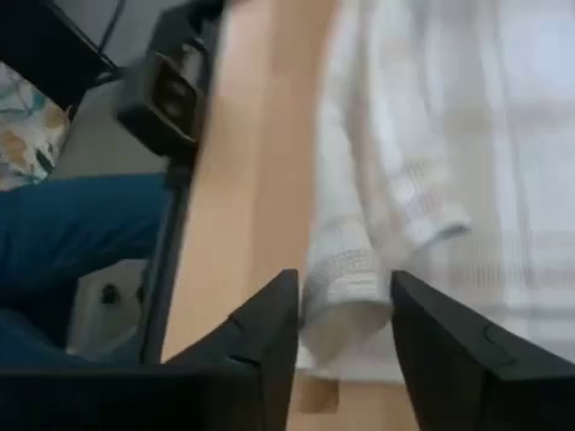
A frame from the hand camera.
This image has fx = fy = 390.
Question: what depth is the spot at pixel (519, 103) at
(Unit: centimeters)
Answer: Somewhere near 16.8 cm.

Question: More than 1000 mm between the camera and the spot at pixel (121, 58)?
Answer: yep

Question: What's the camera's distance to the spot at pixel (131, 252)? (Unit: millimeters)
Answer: About 805 mm from the camera.

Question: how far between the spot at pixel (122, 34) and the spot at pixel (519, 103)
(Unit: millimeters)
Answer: Best guess: 2501 mm.

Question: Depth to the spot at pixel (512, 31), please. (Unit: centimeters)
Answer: The spot at pixel (512, 31) sits about 18.6 cm away.

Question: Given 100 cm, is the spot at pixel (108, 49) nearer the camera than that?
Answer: nope

